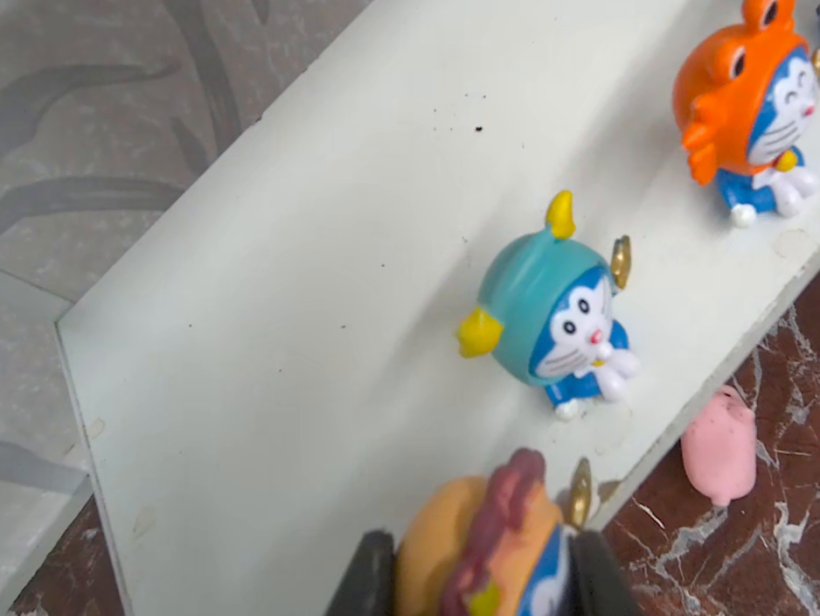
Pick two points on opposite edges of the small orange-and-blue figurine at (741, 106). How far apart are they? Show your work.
Physical span ≈ 2.9 cm
Edge pixels: (679, 125), (819, 83)
Span in pixels = √((819 − 679)² + (125 − 83)²) = 146 px
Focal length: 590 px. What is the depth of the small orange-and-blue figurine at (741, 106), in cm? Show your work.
Depth = focal length × physical span / span in pixels = 590 × 2.9 / 146 = 11.7 cm
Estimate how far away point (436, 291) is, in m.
0.17
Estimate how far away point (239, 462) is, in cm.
17.0
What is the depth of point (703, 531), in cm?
26.1
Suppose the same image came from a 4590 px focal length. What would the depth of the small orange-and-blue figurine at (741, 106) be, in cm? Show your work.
Depth = focal length × physical span / span in pixels = 4590 × 2.9 / 146 = 91.2 cm
